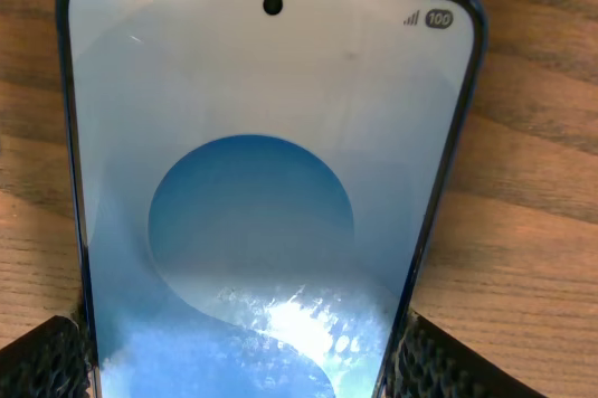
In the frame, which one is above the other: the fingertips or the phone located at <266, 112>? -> the phone located at <266, 112>
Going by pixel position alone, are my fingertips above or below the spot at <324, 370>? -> above
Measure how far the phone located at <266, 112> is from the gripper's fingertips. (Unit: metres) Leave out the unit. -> 0.057
